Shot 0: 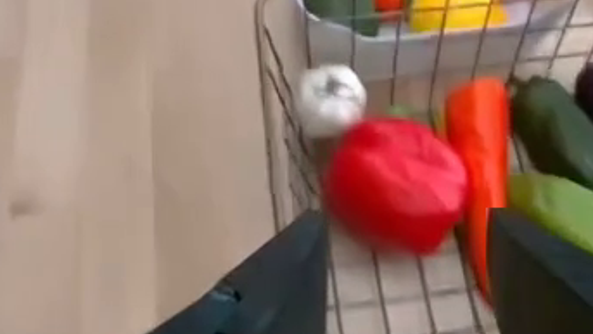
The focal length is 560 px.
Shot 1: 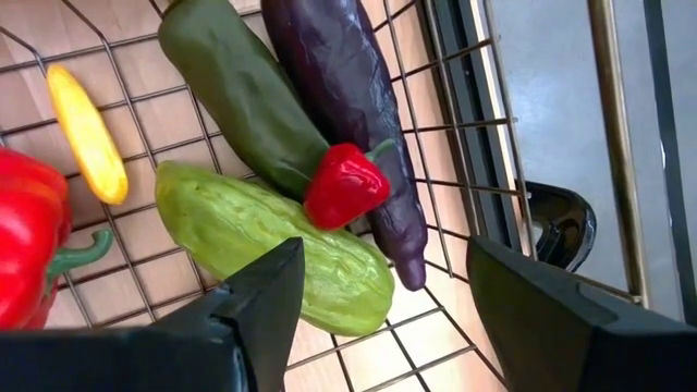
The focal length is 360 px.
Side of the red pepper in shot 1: left.
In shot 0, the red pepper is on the right.
